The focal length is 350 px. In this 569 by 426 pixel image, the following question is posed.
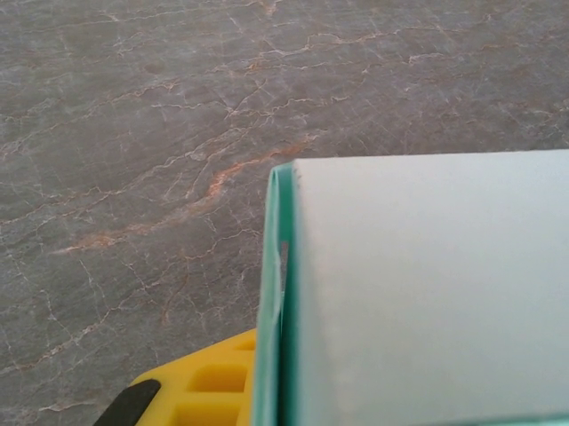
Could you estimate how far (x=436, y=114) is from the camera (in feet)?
0.926

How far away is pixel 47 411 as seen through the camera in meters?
0.160

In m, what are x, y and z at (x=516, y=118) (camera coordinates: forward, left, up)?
(0.290, -0.199, 0.080)

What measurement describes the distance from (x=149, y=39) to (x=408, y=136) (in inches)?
8.83

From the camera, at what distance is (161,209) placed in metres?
0.215

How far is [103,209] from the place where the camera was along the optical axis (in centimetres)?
21.1

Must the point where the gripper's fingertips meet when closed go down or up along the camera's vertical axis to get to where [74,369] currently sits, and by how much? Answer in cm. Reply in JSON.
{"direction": "down", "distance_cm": 4.1}

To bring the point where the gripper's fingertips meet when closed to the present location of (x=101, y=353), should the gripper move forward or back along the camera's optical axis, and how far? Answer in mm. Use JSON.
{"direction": "forward", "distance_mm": 80}

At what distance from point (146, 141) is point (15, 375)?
150 mm

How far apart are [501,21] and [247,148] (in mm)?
317

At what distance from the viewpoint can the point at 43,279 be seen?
187 mm

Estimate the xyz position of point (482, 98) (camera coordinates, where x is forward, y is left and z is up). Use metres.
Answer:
(0.298, -0.174, 0.099)

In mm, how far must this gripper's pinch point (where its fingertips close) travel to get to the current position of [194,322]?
106

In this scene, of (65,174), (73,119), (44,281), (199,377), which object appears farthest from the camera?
(73,119)

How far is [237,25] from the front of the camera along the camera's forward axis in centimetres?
30.9

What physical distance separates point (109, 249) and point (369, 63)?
0.835 ft

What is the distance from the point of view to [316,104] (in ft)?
0.893

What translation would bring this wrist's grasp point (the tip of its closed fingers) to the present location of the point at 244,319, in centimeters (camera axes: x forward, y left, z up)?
(9.6, 2.1, -2.2)

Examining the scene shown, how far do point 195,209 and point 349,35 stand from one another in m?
0.225

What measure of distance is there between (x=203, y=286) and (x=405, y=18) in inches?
12.77

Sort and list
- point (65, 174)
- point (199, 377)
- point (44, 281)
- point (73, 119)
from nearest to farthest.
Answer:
point (199, 377), point (44, 281), point (65, 174), point (73, 119)

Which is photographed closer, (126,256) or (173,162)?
(126,256)

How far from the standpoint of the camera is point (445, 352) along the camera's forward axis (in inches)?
1.48

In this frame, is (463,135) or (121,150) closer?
(121,150)

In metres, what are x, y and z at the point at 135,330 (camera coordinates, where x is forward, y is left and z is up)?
(0.180, 0.075, -0.061)

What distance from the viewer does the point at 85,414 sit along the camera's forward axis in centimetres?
16.1

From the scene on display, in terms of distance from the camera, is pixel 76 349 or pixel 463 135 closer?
pixel 76 349
